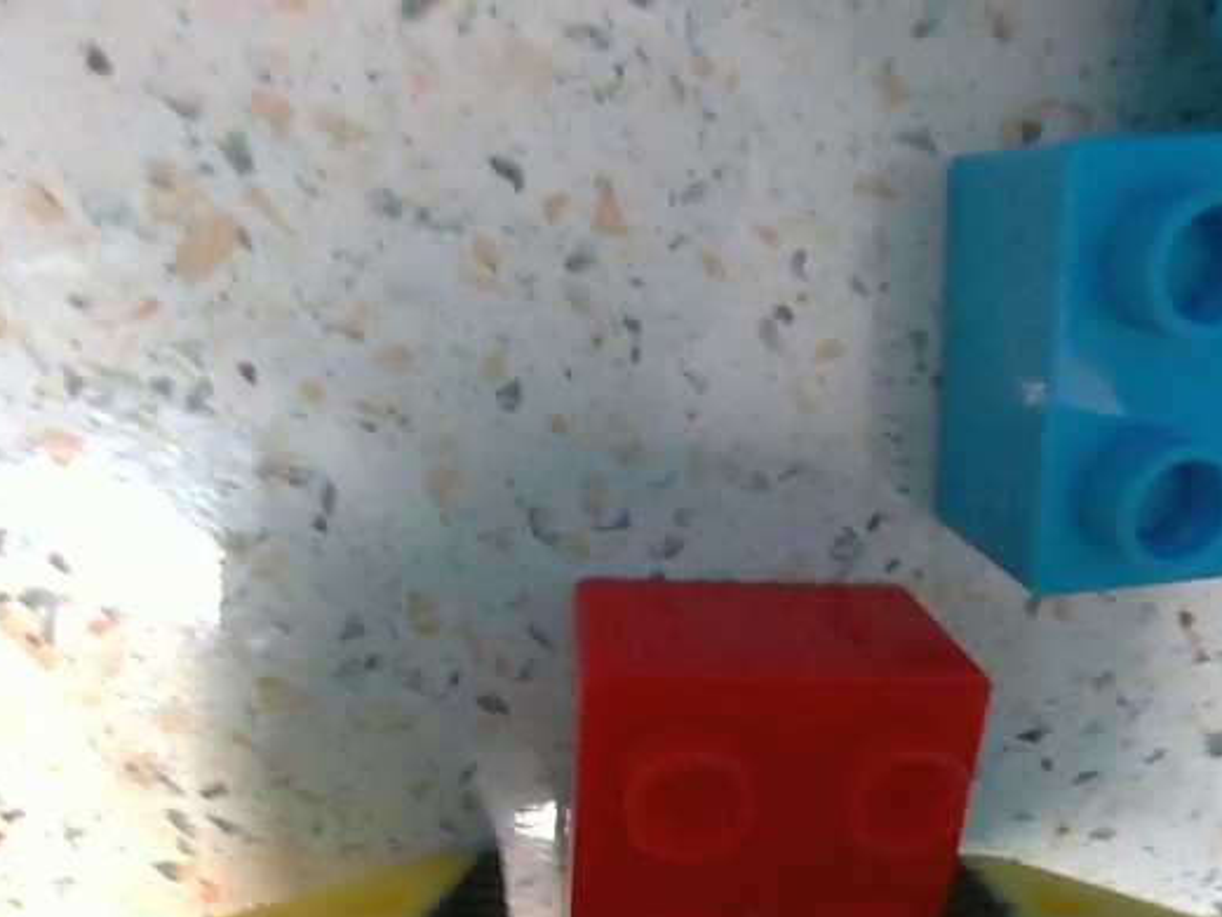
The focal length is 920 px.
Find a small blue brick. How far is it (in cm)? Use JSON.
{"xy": [1202, 323], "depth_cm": 6.0}
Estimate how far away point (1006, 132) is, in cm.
7.4
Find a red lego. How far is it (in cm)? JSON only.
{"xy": [779, 741], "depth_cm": 7.2}
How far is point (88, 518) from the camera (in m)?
0.073
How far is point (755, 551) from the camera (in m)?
0.083
